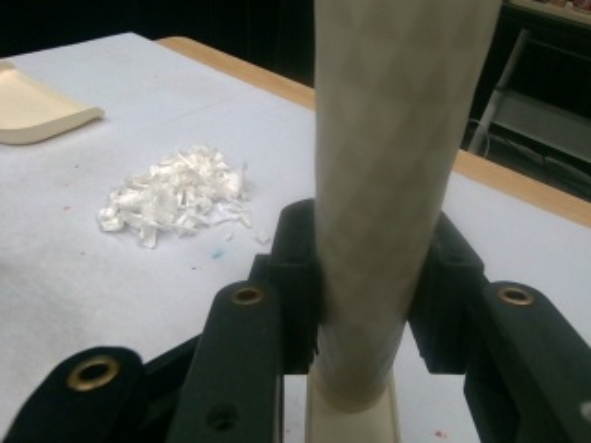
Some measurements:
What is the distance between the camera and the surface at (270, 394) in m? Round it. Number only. 0.05
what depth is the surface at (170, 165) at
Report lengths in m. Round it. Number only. 0.39
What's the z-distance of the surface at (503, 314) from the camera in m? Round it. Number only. 0.06
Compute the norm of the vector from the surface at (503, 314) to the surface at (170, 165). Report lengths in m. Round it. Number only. 0.37
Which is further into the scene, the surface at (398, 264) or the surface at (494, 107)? surface at (494, 107)
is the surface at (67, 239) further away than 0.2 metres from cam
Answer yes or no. Yes
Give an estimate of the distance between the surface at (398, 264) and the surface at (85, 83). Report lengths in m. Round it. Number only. 0.56
